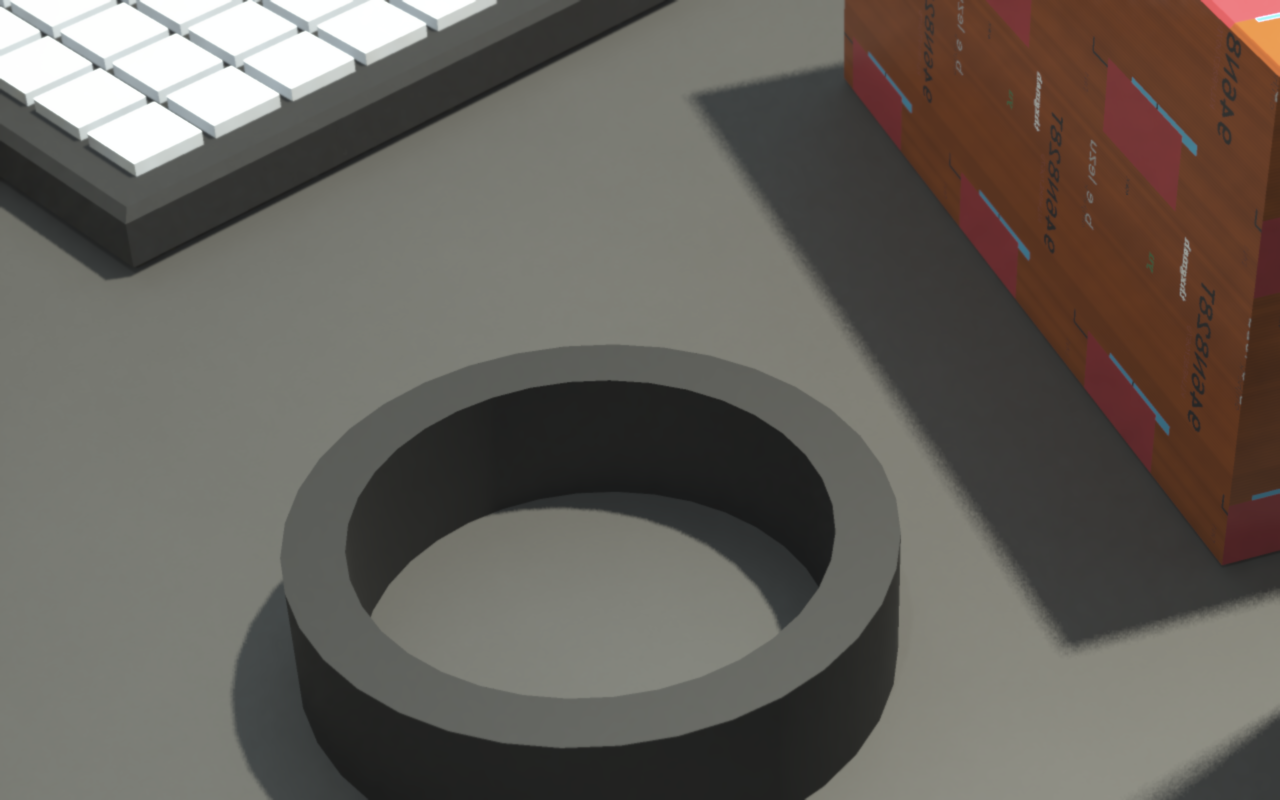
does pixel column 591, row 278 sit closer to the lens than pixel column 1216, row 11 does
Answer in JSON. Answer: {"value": false}
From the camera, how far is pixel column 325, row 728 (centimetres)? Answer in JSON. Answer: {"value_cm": 42}
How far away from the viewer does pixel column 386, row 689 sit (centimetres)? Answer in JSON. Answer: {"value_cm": 40}
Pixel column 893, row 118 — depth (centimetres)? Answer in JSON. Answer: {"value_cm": 55}
